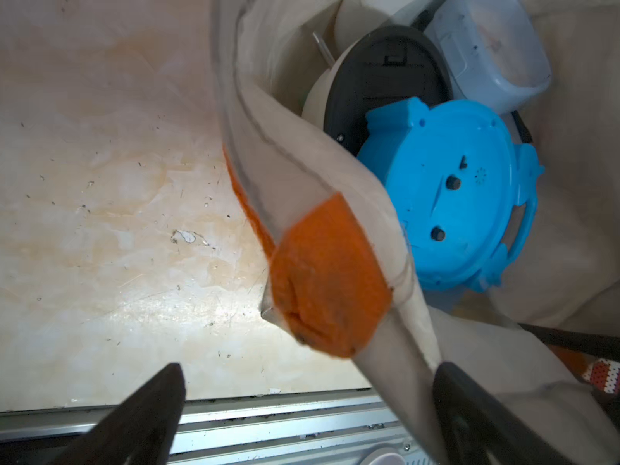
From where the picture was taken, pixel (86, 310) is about 227 mm away.
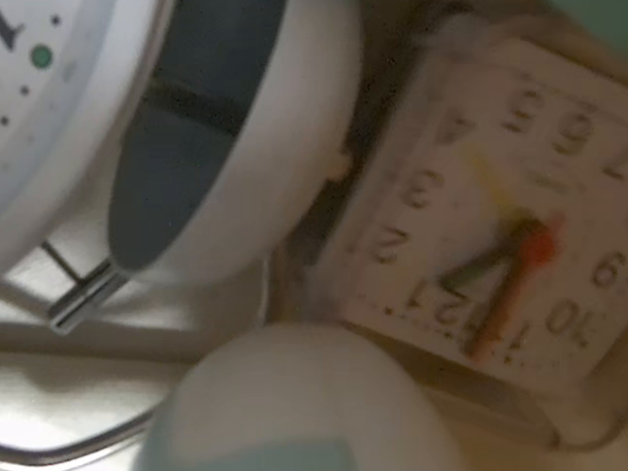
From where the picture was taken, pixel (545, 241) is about 142 mm away.
